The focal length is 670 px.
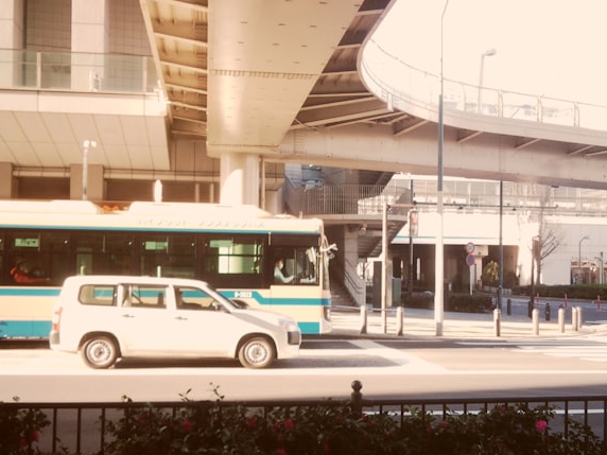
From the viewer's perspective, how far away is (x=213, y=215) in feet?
58.4

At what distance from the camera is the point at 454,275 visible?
229 ft

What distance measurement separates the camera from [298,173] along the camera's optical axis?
1769 inches

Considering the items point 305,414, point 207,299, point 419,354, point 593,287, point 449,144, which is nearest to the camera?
point 305,414

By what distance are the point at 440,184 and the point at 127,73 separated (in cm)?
1157

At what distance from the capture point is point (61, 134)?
24.0 metres

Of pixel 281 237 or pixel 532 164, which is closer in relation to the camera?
pixel 281 237

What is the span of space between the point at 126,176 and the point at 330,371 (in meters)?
16.5

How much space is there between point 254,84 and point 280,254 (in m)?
5.23

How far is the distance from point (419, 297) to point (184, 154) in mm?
18924

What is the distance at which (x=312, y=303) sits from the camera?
1799 cm

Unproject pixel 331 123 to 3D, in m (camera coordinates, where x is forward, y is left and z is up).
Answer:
(22.97, -0.96, 3.54)

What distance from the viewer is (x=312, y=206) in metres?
36.6

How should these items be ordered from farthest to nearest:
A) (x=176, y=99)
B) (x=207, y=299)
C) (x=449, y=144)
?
(x=449, y=144)
(x=176, y=99)
(x=207, y=299)

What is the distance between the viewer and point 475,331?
81.6ft

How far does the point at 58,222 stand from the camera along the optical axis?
1686cm

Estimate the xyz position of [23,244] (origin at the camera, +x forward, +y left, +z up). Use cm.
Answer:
(1665, 698, -43)

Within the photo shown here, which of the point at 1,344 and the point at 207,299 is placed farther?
the point at 1,344

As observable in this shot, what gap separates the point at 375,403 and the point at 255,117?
508 inches

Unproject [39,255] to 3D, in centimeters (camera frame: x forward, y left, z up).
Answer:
(1666, 659, -70)

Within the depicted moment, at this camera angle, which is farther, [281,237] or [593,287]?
[593,287]

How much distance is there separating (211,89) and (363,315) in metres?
11.3

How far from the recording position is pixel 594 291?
53341 mm
